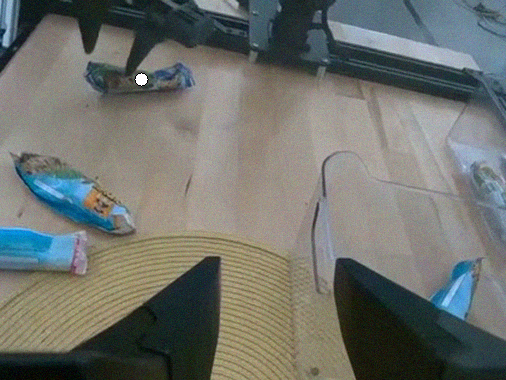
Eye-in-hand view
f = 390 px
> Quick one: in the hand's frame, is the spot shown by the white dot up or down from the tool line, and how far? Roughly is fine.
Up: 0.04m.
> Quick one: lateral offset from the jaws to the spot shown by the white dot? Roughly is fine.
Left: 0.13m.
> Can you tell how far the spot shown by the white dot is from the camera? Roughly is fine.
About 0.45m.
